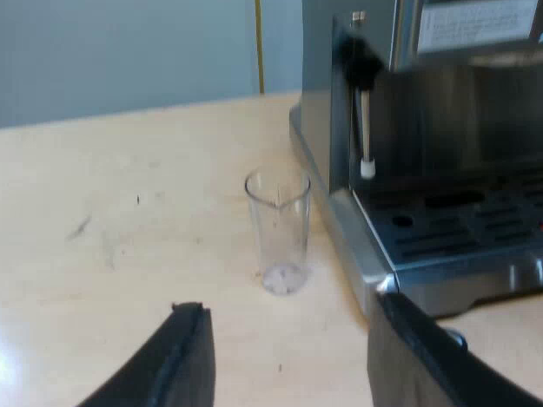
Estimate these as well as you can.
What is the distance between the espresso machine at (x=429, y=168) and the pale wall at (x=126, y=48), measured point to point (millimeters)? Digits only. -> 873
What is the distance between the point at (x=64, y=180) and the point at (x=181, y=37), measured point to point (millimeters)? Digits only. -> 642
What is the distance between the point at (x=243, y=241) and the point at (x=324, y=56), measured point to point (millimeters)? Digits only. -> 194
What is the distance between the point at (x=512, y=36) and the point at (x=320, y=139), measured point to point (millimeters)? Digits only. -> 220
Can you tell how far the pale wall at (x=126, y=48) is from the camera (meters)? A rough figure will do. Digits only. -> 1.17
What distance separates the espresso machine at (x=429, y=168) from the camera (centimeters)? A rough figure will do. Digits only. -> 50
